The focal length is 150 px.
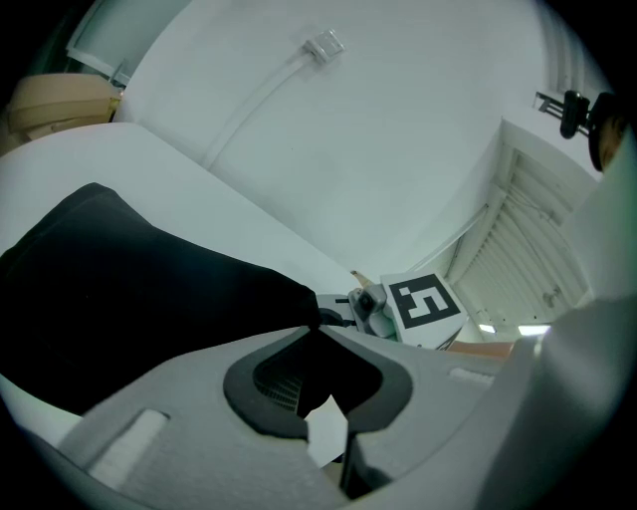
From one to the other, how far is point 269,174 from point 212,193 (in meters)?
0.212

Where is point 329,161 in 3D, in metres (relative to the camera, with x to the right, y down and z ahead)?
(0.047, -0.330, 0.499)

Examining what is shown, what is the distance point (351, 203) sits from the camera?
662 mm

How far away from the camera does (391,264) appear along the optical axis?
4.173ft

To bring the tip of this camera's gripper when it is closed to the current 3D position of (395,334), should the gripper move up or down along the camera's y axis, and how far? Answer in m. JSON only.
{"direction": "down", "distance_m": 0.022}

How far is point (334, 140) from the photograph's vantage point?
0.448 m

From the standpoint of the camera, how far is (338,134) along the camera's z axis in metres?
0.435

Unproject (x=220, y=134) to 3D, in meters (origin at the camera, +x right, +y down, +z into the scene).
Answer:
(-0.283, -0.346, 0.329)

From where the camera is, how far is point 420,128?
46.4 cm

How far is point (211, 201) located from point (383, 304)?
395mm

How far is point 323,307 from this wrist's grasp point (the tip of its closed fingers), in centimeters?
5.1

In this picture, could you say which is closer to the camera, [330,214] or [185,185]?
[185,185]

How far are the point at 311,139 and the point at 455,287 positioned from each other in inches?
220.64

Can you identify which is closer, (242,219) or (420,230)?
(242,219)

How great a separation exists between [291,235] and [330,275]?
0.221 m

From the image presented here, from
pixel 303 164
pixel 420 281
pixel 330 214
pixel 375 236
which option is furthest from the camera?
pixel 375 236

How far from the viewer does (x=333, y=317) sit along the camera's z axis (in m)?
0.155

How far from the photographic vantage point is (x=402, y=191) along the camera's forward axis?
70.0 centimetres

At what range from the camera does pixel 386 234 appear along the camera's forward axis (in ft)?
3.023

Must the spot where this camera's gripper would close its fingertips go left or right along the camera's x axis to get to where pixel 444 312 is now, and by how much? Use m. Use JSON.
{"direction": "right", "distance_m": 0.097}

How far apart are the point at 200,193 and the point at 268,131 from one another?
27.5 cm

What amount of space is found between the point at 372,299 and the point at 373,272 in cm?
120.3

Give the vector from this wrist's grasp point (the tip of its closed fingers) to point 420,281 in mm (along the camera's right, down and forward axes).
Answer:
(94, -25, 19)

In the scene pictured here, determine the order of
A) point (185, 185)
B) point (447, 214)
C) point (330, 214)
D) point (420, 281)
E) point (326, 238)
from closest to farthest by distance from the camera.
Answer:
point (420, 281), point (185, 185), point (330, 214), point (326, 238), point (447, 214)

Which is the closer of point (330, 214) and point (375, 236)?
point (330, 214)

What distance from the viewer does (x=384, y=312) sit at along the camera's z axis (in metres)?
0.131

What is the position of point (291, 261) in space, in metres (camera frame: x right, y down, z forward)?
(-0.074, 0.026, 0.424)
